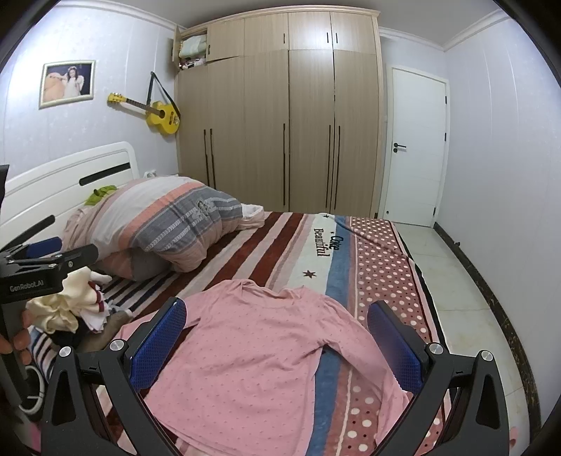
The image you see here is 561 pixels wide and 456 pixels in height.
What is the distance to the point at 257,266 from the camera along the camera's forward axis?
87.6 centimetres

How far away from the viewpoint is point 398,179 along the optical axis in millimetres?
2266

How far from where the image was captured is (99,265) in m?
0.722

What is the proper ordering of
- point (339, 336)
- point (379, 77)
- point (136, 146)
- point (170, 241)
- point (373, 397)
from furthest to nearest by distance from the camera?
point (136, 146) → point (379, 77) → point (170, 241) → point (339, 336) → point (373, 397)

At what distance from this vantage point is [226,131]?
6.504 ft

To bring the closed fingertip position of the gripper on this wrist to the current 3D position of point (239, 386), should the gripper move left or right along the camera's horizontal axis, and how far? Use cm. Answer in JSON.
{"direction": "left", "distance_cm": 8.5}

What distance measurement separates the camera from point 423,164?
2.077 metres

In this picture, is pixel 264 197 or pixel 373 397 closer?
pixel 373 397

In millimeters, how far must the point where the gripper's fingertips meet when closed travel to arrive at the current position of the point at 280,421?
394

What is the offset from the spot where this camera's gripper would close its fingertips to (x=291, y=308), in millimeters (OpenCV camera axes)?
(47, 176, 499)

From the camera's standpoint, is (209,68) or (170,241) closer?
(170,241)

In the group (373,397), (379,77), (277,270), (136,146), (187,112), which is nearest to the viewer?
(373,397)

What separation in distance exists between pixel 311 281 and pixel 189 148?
2119 mm

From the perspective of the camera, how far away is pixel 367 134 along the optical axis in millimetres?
1678

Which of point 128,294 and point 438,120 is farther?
point 438,120

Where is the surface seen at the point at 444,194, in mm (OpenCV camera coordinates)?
(2132, -555, 2072)

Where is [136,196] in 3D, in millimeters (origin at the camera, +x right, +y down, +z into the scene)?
(-496, -150, 647)

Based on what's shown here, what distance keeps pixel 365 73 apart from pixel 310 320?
80.31 inches

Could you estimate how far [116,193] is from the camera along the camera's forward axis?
2.157 ft

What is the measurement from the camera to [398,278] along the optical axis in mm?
746

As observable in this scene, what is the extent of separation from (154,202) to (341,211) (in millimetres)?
1776

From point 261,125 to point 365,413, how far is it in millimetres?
2161

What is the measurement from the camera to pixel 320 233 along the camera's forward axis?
3.690ft

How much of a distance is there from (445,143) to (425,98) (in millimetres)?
600

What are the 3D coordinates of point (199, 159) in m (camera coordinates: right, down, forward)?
(-0.851, -0.884, 2.189)

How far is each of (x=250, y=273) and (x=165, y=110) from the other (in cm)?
204.7

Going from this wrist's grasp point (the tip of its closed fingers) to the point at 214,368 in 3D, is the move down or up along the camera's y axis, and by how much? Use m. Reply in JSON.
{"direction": "down", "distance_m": 0.279}
